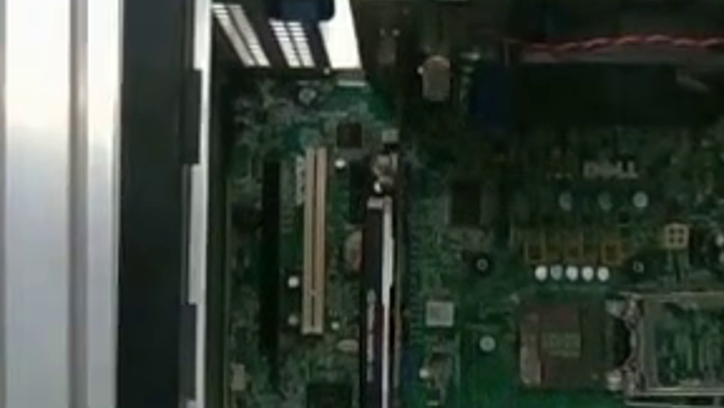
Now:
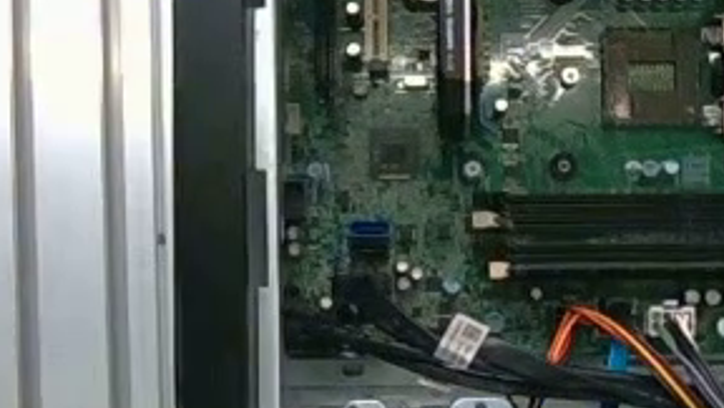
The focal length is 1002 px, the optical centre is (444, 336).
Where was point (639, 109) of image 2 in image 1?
[549, 373]
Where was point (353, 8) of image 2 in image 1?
[294, 276]
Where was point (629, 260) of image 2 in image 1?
out of view
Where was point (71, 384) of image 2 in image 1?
out of view
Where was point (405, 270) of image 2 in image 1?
out of view
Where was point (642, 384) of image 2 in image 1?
out of view
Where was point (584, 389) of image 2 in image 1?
out of view
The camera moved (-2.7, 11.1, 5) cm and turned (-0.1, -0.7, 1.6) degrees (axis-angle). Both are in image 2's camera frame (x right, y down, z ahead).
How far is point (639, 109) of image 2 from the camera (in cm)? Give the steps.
Match in image 1: (549, 373)
Lens distortion: small
Corrected for the turn = (549, 373) rotated by (0.1, 0.7, -1.6) degrees = (562, 368)
Disparity in y = 368 - 109 = 259 px
Pixels from centre = 368 - 336 = 32 px
Depth = (focal length * move down - pixels from centre * move ahead) / disparity = (1002 * 11.1 - 32 * 5) / 259 = (11122.2 - 160) / 259 = 10962.2 / 259 = 42.3 cm
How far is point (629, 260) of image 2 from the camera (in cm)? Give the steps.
Match in image 1: out of view, so can't triangulate
Depth ~ 41.0 cm
